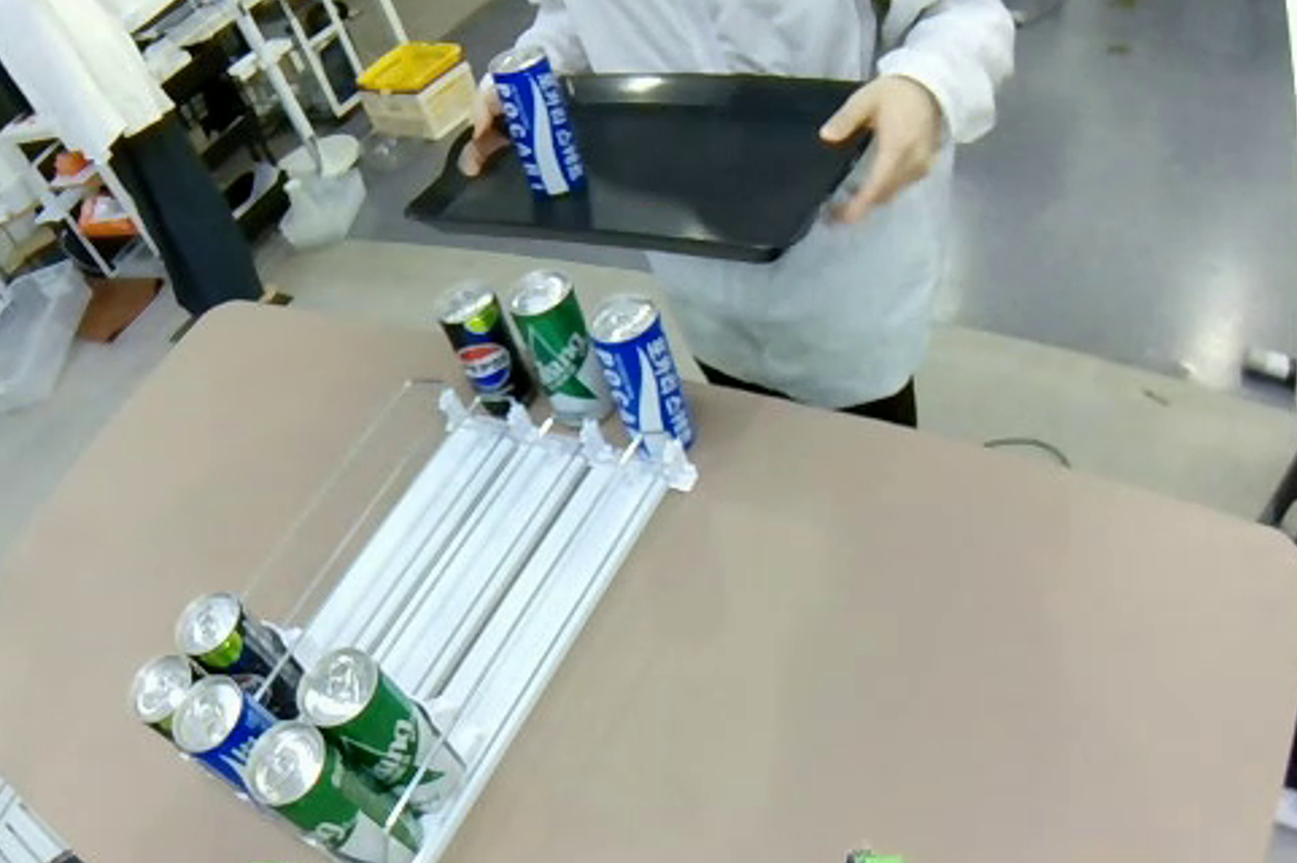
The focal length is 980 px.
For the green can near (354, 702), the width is 51 mm.
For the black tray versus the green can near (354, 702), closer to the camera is the green can.
